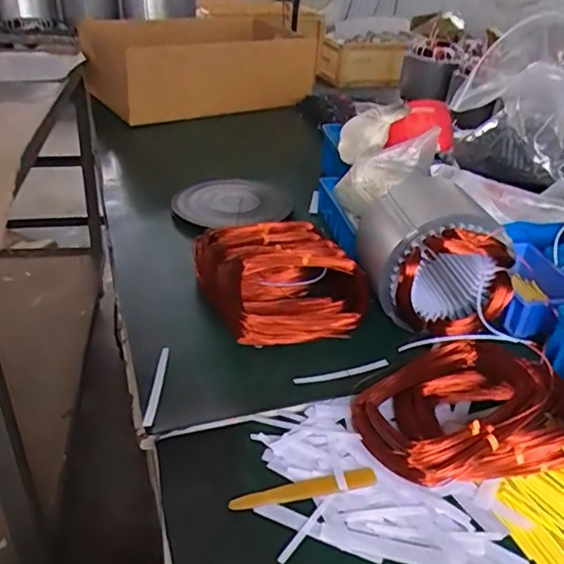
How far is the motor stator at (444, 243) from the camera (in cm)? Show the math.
Endpoints: (432, 175), (433, 335)
Physical span ≈ 18.9 cm
Span in pixels = √((433 − 432)² + (335 − 175)²) = 160 px
Focal length ≈ 560 px
Depth = focal length × physical span / span in pixels = 560 × 18.9 / 160 = 66.2 cm
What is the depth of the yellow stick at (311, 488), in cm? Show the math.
Endpoints: (227, 506), (376, 475)
Physical span ≈ 13.1 cm
Span in pixels = √((376 − 227)² + (506 − 475)²) = 152 px
Depth = focal length × physical span / span in pixels = 560 × 13.1 / 152 = 48.3 cm
